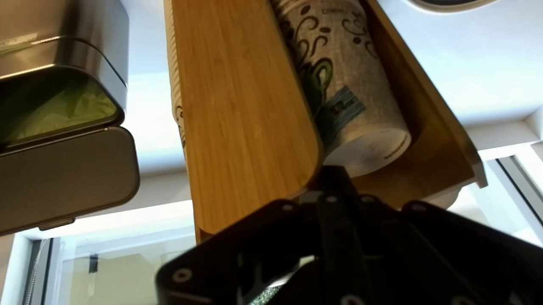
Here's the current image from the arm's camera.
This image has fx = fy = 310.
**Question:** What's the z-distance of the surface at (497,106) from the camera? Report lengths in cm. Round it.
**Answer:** 112 cm

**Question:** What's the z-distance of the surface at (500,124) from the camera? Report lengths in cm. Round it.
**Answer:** 124 cm

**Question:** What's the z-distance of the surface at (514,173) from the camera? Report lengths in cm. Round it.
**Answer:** 130 cm

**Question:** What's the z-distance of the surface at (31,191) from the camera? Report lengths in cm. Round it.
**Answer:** 41 cm

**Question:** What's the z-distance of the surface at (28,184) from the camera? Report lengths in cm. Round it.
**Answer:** 42 cm

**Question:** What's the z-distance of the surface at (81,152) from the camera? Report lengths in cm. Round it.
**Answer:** 43 cm

